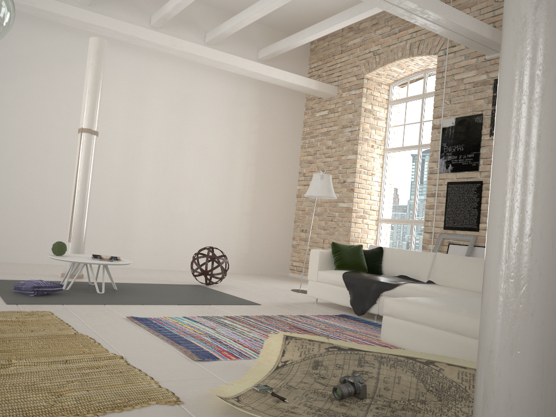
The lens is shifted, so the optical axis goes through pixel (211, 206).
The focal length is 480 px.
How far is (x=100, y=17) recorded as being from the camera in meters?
6.85

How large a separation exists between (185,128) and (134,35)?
195 cm

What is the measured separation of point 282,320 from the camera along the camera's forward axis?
464 centimetres

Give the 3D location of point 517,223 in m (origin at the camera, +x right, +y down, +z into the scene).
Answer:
(0.89, 0.05, 1.41)

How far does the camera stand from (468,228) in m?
6.52

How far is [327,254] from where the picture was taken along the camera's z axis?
6.03 metres

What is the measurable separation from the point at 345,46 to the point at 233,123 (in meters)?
2.52

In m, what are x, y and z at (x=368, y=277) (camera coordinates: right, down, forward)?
(1.74, 0.78, 5.33)

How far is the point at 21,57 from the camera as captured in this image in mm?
7197

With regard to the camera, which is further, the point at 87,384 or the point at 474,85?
the point at 474,85

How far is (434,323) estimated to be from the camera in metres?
3.34

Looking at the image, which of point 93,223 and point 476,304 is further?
point 93,223

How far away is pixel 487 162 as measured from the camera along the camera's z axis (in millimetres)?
6411

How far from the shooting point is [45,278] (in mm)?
5850

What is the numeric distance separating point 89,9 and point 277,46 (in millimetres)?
3300

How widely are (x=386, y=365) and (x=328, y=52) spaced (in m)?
7.77

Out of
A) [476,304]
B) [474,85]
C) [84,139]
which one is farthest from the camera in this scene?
[474,85]

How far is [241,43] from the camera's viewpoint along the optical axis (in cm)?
909

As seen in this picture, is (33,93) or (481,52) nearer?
(481,52)

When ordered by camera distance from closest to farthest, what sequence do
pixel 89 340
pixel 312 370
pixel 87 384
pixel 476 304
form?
pixel 87 384 < pixel 312 370 < pixel 89 340 < pixel 476 304

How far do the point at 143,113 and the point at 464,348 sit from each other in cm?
625

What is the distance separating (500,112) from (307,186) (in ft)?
26.5

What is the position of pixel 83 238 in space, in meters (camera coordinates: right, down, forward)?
(-1.63, 0.42, 6.19)
